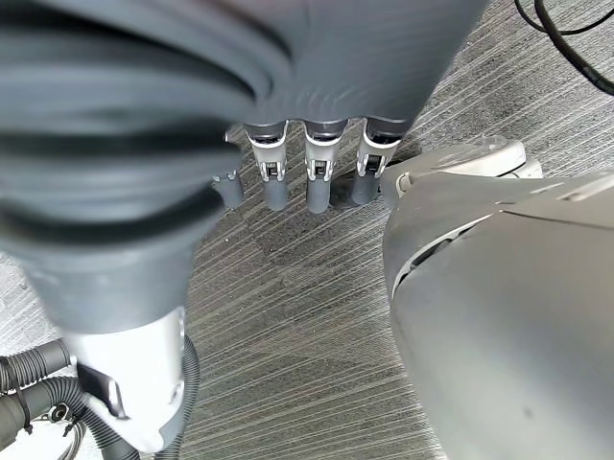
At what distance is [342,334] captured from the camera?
0.657 m

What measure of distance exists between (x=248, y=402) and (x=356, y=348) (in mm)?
336

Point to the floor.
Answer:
[289, 306]

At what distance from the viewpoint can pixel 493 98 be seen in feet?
1.533

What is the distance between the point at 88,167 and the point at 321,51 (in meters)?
0.048

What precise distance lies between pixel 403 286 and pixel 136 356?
0.146 m

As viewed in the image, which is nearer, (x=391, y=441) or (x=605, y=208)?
(x=605, y=208)

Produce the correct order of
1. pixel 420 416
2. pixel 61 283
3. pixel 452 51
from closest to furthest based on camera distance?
pixel 61 283
pixel 452 51
pixel 420 416

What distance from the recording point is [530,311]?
0.350 ft

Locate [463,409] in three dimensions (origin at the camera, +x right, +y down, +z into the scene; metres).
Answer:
(0.065, 0.061, 0.114)

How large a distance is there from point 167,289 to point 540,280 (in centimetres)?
12.6

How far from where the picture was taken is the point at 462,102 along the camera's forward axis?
479 mm

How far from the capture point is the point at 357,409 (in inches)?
27.65

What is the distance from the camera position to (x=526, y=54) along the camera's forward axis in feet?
1.449

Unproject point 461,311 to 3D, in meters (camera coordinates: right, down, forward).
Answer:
(0.073, 0.028, 0.131)

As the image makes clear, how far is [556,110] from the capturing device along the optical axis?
0.450m

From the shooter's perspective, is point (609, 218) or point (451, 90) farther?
point (451, 90)

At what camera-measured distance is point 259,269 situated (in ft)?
2.175
